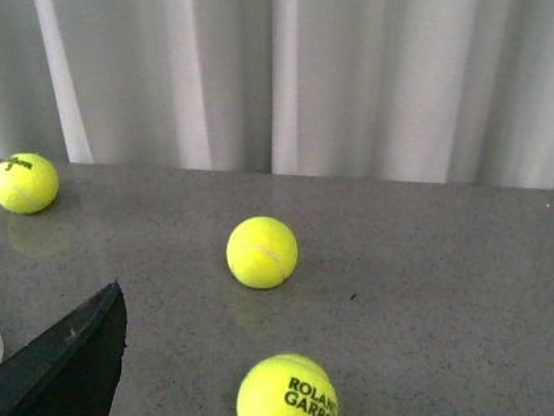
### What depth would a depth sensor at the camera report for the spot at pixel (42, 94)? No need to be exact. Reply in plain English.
The camera is separated from the spot at pixel (42, 94) by 689 mm.

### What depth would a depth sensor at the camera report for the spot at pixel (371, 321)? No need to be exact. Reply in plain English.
The camera is separated from the spot at pixel (371, 321) by 473 mm.

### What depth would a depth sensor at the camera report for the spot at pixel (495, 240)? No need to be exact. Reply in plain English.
The camera is separated from the spot at pixel (495, 240) by 577 mm.

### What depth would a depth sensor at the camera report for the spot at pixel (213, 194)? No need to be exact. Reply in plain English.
The camera is separated from the spot at pixel (213, 194) by 654 mm.

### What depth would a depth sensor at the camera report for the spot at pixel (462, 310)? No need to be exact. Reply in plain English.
The camera is separated from the spot at pixel (462, 310) by 484 mm.

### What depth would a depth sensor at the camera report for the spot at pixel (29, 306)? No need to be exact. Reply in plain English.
The camera is separated from the spot at pixel (29, 306) by 492 mm.

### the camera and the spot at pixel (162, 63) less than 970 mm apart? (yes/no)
yes

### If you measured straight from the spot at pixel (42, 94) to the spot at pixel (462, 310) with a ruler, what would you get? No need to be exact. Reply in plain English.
A straight line from the spot at pixel (42, 94) to the spot at pixel (462, 310) would be 576 mm long.

